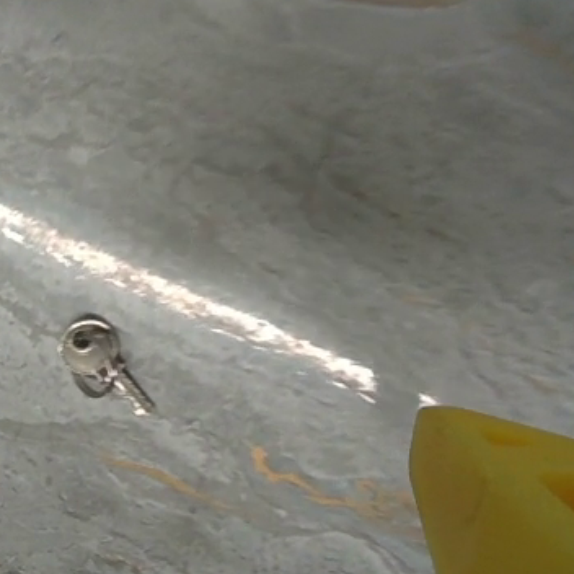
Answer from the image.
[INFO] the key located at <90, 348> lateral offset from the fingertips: 2.6 cm to the left
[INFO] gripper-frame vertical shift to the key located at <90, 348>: 2.8 cm down
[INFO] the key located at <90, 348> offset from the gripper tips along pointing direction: 5.8 cm
